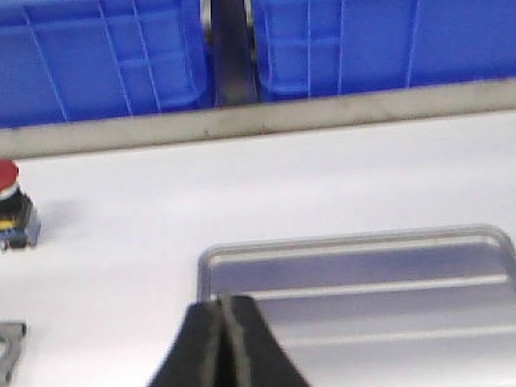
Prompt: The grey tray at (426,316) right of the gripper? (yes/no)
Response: yes

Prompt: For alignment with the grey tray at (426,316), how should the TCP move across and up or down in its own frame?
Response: right 14.3 cm, down 18.4 cm

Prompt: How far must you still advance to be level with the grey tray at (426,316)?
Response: 29.3 cm

